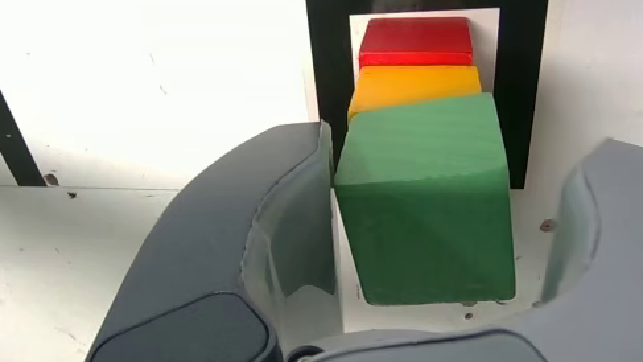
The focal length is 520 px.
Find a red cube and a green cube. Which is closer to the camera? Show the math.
Red cube: pixel (395, 41), depth ≈ 19.4 cm
Green cube: pixel (421, 180), depth ≈ 11.6 cm
Depths: 11.6 < 19.4
Closer to the camera: green cube
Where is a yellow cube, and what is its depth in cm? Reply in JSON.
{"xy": [383, 87], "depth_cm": 16.9}
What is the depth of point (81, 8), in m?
0.237
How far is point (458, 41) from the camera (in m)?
0.190
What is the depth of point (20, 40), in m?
0.251
